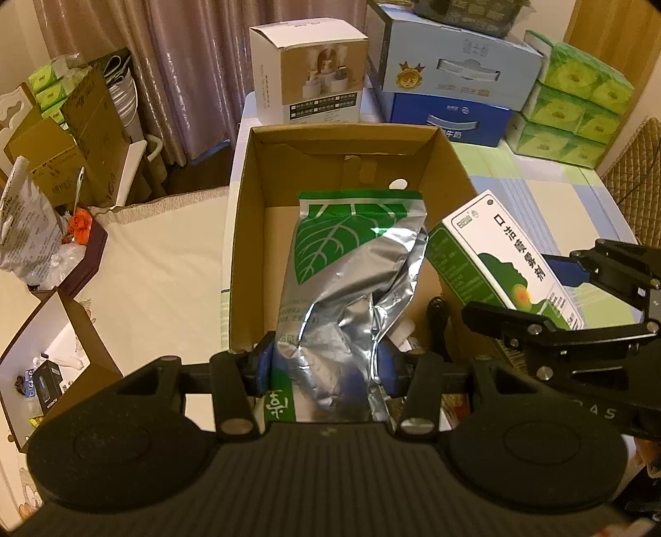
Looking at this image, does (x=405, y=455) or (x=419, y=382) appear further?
(x=419, y=382)

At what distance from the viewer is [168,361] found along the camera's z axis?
0.087 metres

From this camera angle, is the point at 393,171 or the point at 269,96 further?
the point at 269,96

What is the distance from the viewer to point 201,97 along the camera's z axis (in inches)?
50.42

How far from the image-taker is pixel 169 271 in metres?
0.652

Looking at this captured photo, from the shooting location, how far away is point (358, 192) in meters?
0.155

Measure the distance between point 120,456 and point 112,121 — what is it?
1235 millimetres

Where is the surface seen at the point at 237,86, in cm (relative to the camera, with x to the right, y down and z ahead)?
(-44.4, -86.7, 128.8)

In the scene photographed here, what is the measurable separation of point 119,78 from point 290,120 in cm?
101.4

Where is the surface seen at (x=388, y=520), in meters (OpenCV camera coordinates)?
(0.010, 0.041, 0.036)

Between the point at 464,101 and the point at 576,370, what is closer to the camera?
the point at 576,370

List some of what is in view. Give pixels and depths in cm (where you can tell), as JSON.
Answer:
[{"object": "dark blue case", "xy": [450, 120], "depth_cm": 45.9}, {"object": "pale blue case", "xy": [455, 54], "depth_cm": 35.0}, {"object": "silver foil pouch", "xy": [351, 264], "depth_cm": 12.9}, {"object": "white carton", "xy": [310, 74], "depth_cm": 35.1}, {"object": "open cardboard box", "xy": [248, 215]}]

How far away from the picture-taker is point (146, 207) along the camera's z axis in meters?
0.751

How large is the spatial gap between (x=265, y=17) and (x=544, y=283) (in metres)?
1.378

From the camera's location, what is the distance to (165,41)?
0.940 metres

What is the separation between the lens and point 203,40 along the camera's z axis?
1.034 meters

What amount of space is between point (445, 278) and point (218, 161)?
163.4 cm

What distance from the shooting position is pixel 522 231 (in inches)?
6.43
